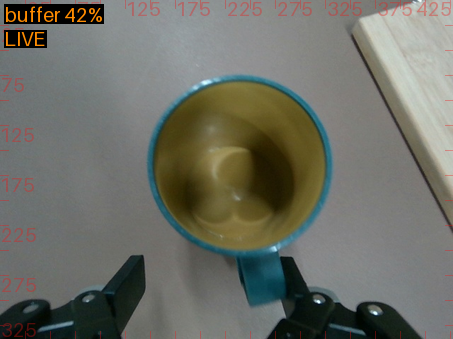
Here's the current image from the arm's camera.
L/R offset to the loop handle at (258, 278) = 2.4 centimeters to the right
